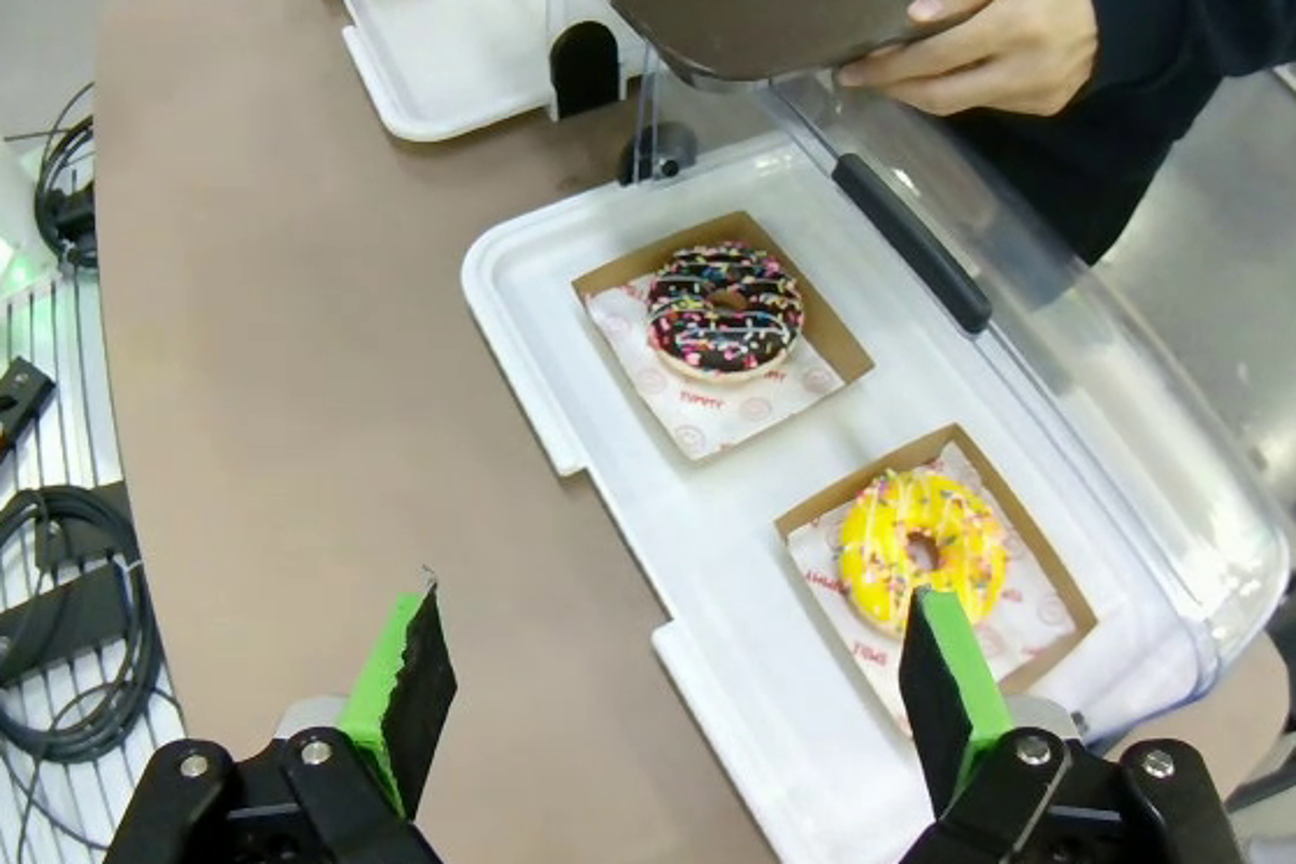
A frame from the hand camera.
Question: depth of the white tray at (825, 772)
[millimetres] Leave out the unit.
Answer: 385

Question: Verify: width of the sprinkled chocolate donut at (721, 300) > 50mm?
Answer: yes

Question: Along the viewing direction, how far away is the sprinkled chocolate donut at (721, 300), in millimetres? Leave out the unit.
Answer: 493

